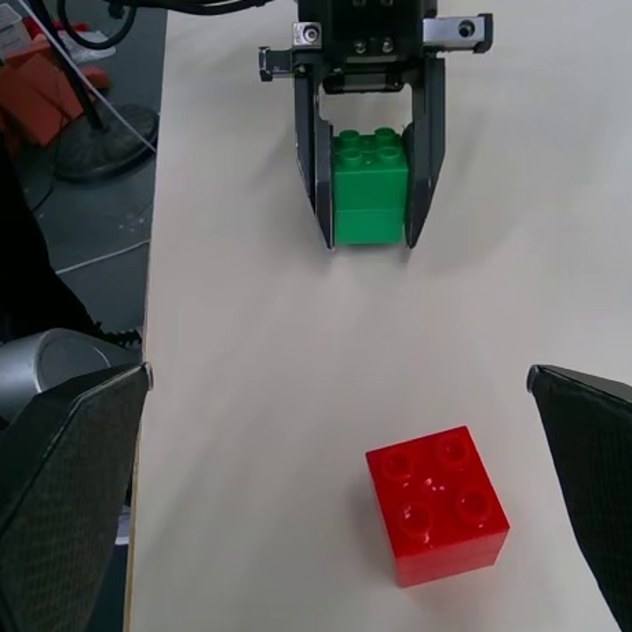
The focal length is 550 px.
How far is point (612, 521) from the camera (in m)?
0.075
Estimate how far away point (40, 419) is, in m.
0.069
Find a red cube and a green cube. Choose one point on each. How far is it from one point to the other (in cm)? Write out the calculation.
Red cube: at (438, 503), depth ≈ 14.1 cm
Green cube: at (369, 186), depth ≈ 22.2 cm
Gap in the image plane ≈ 10.3 cm
Depth gap = 22.2 - 14.1 = 8.1 cm
Distance = sqrt(gap in the image plane^2 + depth gap^2) = sqrt(10.3^2 + 8.1^2) = 13.1 cm
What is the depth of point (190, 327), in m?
0.237
